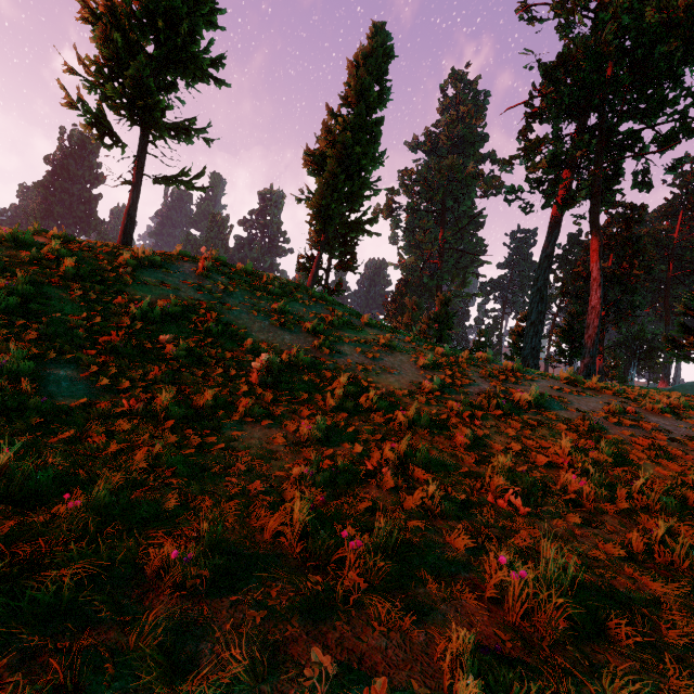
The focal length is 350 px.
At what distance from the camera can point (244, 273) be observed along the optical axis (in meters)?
13.3

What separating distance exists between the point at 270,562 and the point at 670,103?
32.4 m

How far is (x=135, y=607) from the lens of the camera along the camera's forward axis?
174cm

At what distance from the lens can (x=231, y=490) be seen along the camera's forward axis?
11.1ft

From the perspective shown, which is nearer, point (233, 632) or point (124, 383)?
point (233, 632)

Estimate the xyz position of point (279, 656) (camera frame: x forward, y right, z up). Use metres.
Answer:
(1.61, -0.31, -1.44)

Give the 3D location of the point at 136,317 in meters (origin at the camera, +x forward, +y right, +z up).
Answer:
(8.23, -5.00, 0.71)

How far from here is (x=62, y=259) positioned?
8.83m

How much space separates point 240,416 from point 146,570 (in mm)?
3782

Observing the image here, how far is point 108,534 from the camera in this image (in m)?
2.32

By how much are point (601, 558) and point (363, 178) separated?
19.0 m

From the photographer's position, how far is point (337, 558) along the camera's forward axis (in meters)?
2.47

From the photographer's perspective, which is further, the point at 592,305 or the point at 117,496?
the point at 592,305

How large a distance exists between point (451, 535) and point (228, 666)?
2.35 m

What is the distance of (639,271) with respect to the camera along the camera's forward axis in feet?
116

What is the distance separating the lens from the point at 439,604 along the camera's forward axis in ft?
7.22

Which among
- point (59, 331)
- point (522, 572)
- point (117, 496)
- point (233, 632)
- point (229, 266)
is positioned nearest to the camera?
point (233, 632)

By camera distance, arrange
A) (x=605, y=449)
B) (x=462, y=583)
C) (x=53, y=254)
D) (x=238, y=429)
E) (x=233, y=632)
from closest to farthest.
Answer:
(x=233, y=632) → (x=462, y=583) → (x=238, y=429) → (x=605, y=449) → (x=53, y=254)

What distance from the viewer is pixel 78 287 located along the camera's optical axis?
8109 millimetres

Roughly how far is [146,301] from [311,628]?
26.9 ft

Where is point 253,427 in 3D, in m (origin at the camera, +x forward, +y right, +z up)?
(5.45, -1.47, -1.27)

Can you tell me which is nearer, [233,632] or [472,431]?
[233,632]

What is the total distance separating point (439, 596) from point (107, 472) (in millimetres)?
2857
